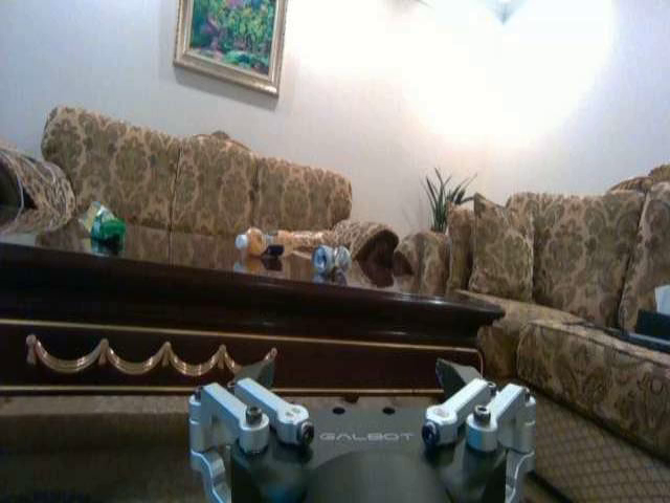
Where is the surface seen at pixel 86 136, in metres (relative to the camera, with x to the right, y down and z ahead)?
(-1.607, -0.568, 2.136)

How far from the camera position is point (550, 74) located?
9.774 ft

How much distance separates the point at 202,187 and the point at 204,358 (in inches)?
73.02

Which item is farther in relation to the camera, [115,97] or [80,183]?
[115,97]

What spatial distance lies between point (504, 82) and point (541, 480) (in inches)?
121.38

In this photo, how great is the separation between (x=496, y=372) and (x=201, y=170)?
2.069 meters

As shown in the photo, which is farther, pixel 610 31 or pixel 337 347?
pixel 610 31

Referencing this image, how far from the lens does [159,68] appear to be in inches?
99.14

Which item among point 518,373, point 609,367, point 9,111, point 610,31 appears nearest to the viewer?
point 609,367

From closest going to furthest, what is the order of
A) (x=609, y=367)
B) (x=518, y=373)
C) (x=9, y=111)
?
(x=609, y=367), (x=518, y=373), (x=9, y=111)

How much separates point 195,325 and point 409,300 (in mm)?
506

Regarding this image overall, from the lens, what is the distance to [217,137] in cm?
250.7

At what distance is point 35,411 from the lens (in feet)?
3.804

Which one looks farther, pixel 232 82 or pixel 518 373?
pixel 232 82

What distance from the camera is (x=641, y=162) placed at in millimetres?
2238

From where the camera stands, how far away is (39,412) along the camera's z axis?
1164mm

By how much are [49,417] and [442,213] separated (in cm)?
285.7

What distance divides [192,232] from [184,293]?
5.535 ft

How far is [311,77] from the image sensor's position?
291.3cm

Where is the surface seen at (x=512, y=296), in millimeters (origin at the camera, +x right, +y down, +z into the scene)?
(918, 158, 1793)

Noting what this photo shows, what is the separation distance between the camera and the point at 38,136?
90.08 inches

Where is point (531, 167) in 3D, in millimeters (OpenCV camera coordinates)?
(1755, -610, 3088)

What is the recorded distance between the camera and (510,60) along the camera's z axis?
11.130ft
